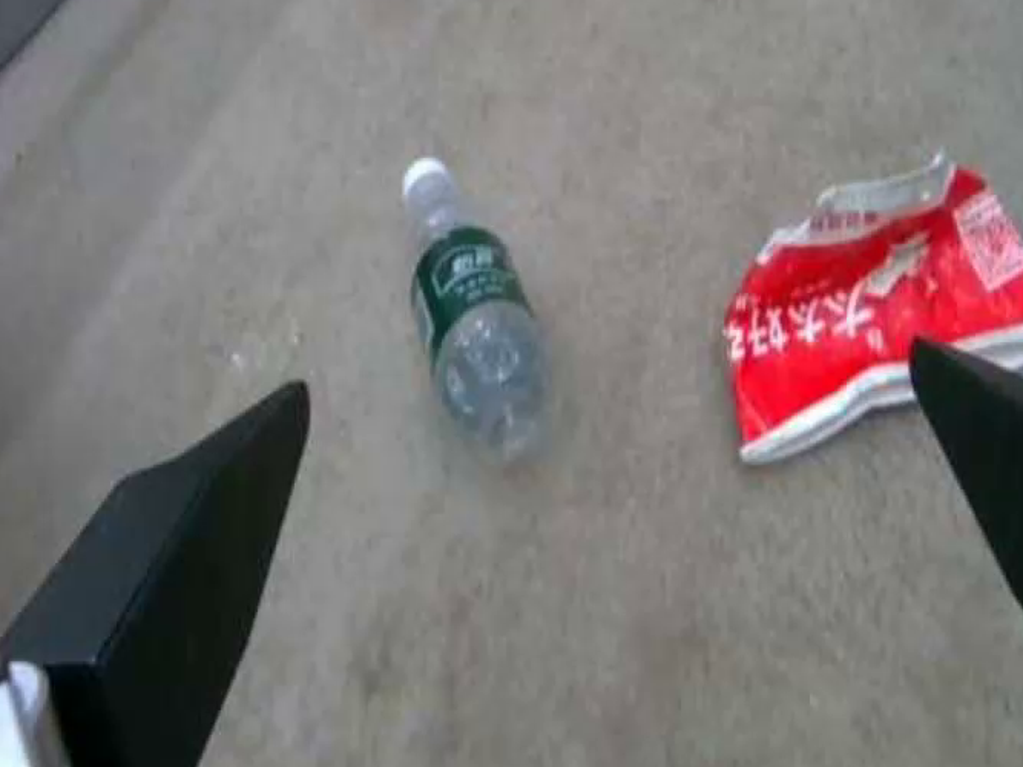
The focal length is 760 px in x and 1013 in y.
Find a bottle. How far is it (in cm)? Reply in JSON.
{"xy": [477, 325], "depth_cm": 35.9}
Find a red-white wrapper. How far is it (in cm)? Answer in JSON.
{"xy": [902, 256], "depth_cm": 37.5}
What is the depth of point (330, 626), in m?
0.368
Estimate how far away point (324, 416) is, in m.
0.438
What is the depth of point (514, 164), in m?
0.516
